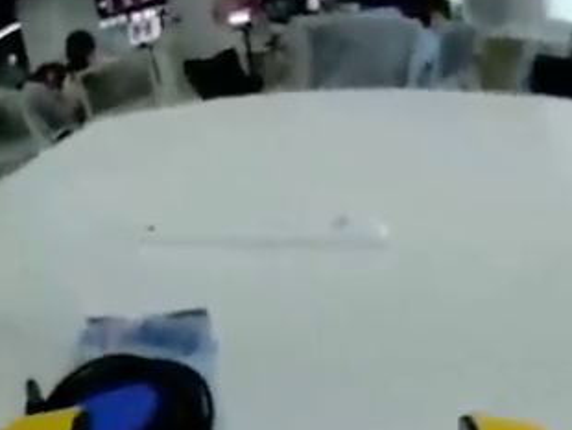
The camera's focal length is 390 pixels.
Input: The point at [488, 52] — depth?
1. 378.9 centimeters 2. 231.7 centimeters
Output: 2
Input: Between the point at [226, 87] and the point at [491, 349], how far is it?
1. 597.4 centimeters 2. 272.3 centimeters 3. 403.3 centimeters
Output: 2
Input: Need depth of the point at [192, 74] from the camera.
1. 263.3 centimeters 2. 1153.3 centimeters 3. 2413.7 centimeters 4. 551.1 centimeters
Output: 1
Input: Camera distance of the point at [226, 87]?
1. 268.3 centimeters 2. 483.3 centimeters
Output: 1
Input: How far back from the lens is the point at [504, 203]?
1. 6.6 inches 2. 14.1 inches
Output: 2
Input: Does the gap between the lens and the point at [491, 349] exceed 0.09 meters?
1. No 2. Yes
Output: 2
